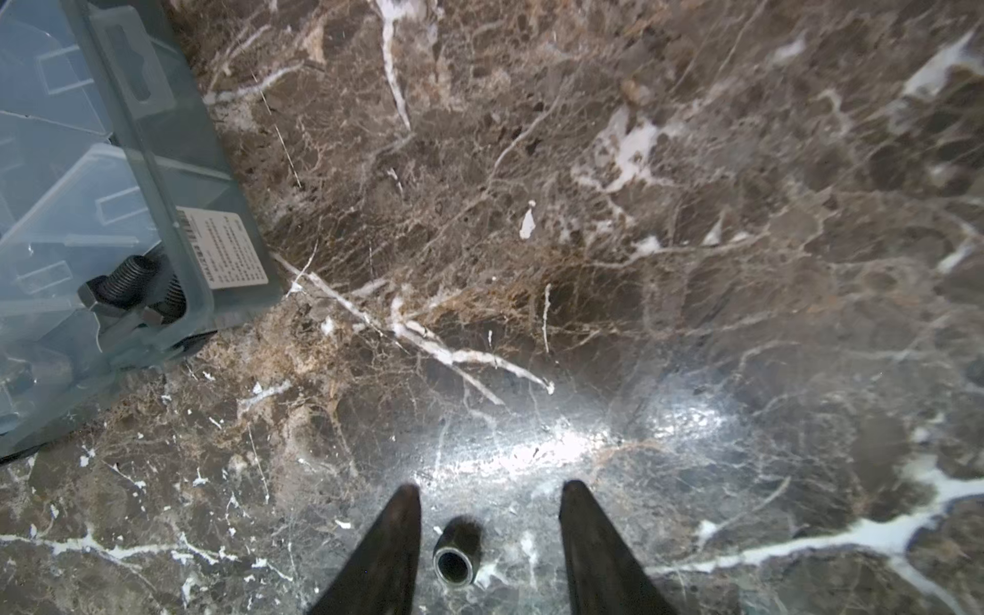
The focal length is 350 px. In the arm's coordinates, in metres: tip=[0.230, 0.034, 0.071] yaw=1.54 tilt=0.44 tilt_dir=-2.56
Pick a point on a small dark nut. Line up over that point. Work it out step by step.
Small dark nut: at (455, 554)
Going straight down, the gripper lands at: (530, 410)
Error right in the image ≈ -0.032 m
Error up in the image ≈ -0.065 m
Image right, in the arm's axes = (cos(yaw), sin(yaw)) = (cos(1.54), sin(1.54)) = (0.031, 1.000)
Image up, in the arm's axes = (-sin(yaw), cos(yaw)) = (-1.000, 0.031)
Move = error right × image right + error up × image up = -0.032 × (0.031, 1.000) + (-0.065) × (-1.000, 0.031) = (0.064, -0.034) m
Target = tip + move = (0.230, 0.034) + (0.064, -0.034) = (0.294, 0.000) m
Length of the move = √(0.064² + (-0.034)²) = 0.072 m
Lined up before the move (within 0.02 m)? 0.072 ≥ 0.02, so no
